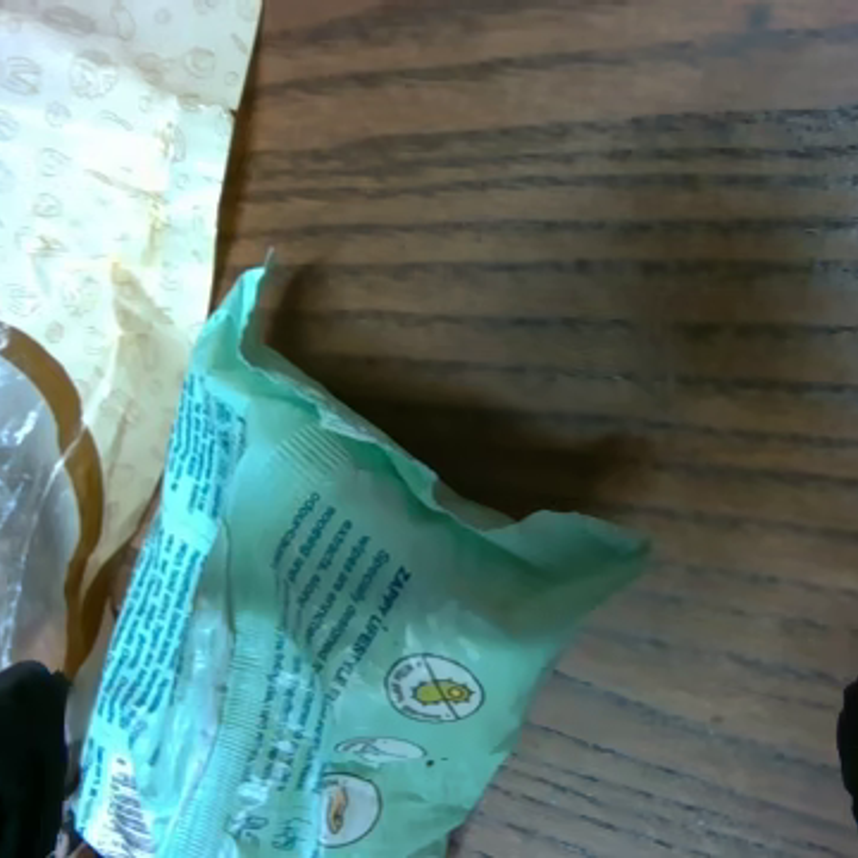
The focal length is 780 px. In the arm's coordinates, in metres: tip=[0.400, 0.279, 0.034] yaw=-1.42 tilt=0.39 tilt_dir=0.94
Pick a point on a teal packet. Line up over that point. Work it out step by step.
Teal packet: pixel (353, 611)
Spot straight below the gripper: (478, 697)
Gap right in the image ≈ -0.016 m
Gap up in the image ≈ 0.010 m
Image right, in the arm's axes = (cos(yaw), sin(yaw)) = (cos(-1.42), sin(-1.42)) = (0.150, -0.989)
Image up, in the arm's axes = (-sin(yaw), cos(yaw)) = (0.989, 0.150)
Move = gap right * image right + gap up * image up = -0.016 * (0.150, -0.989) + 0.010 * (0.989, 0.150) = (0.007, 0.017) m
New position = tip + move = (0.400, 0.279) + (0.007, 0.017) = (0.407, 0.296) m
Length of the move = sqrt(0.007^2 + 0.017^2) = 0.018 m
Already lined up (within 0.02 m)? 0.018 < 0.02, so yes
